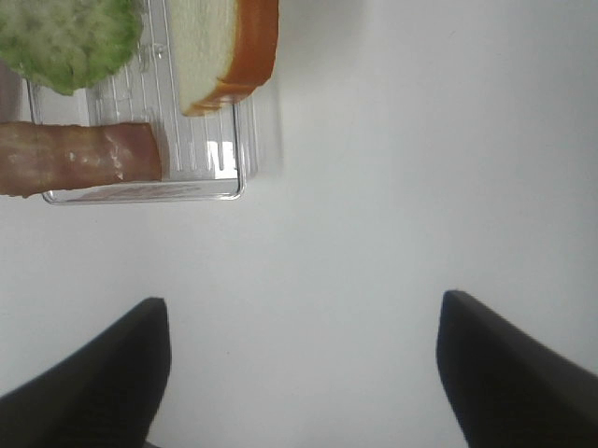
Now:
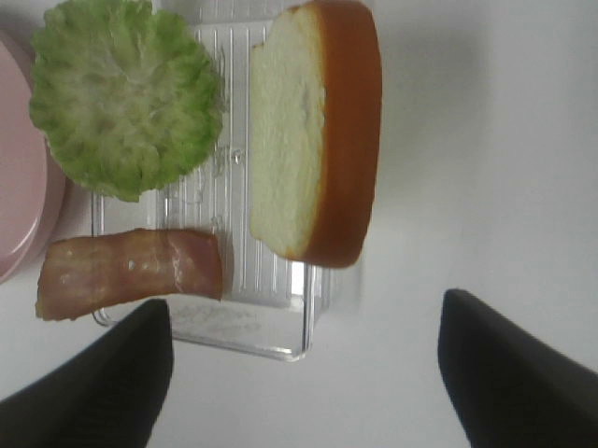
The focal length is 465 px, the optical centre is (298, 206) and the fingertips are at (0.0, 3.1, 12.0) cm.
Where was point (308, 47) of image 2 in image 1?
out of view
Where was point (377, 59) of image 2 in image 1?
out of view
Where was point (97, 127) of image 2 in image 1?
[26, 24]
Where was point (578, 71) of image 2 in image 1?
out of view
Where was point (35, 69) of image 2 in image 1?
out of view
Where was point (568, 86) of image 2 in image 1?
out of view
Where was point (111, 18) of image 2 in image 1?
out of view
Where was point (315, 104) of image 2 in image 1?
out of view
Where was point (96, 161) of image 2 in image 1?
[29, 54]
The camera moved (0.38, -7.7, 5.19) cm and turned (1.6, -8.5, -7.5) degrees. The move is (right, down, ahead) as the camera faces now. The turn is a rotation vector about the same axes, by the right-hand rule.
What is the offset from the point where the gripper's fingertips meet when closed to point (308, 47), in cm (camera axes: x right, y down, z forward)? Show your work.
In image 1: out of view, so can't triangulate
Depth: about 16.3 cm
Right of the camera = (x - centre x) * depth / focal length = (308 - 298) * 16.3 / 465 = 0.4 cm
Down from the camera = (y - centre y) * depth / focal length = (47 - 206) * 16.3 / 465 = -5.6 cm
From the fingertips = (right, down, depth) - fingertips = (0.4, -5.6, 16.3) - (0.0, 3.1, 12.0) = (0.4, -8.7, 4.3) cm
Is that point where the fingertips would close? no
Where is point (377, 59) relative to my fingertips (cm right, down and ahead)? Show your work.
In image 1: out of view, so can't triangulate
Depth: about 15.8 cm
Right of the camera = (x - centre x) * depth / focal length = (377 - 298) * 15.8 / 465 = 2.7 cm
Down from the camera = (y - centre y) * depth / focal length = (59 - 206) * 15.8 / 465 = -5.0 cm
From the fingertips = (right, down, depth) - fingertips = (2.7, -5.0, 15.8) - (0.0, 3.1, 12.0) = (2.7, -8.1, 3.8) cm
Is that point where the fingertips would close? no
